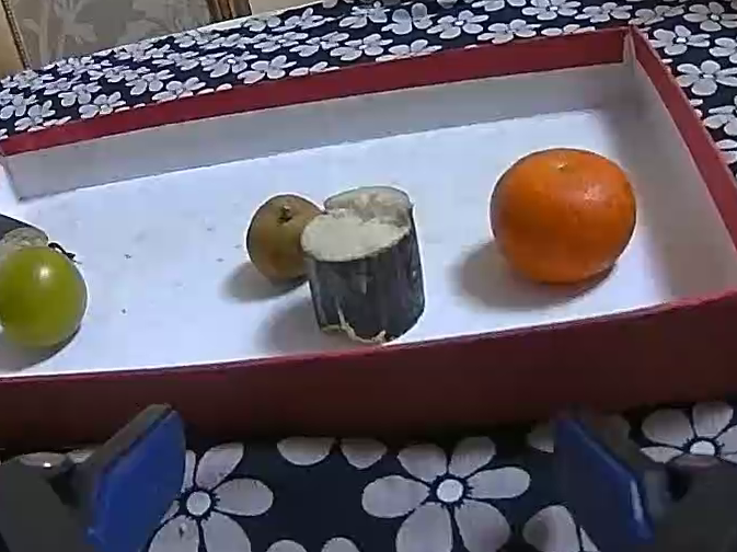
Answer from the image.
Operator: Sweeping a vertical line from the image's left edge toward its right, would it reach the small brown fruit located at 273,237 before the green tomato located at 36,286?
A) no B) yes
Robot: A) no
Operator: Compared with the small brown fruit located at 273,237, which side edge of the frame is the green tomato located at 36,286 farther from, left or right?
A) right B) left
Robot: A) right
